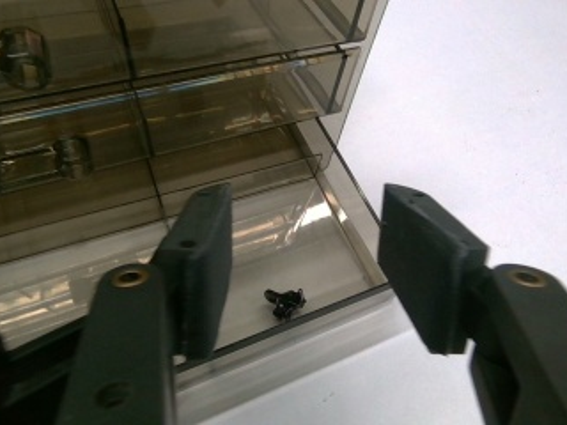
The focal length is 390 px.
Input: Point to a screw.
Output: (287, 301)
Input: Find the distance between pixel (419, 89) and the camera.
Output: Approximately 9.4 inches.
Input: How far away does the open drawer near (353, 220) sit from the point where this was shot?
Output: Approximately 7.1 inches.
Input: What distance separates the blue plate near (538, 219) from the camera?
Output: No blue plate in view.
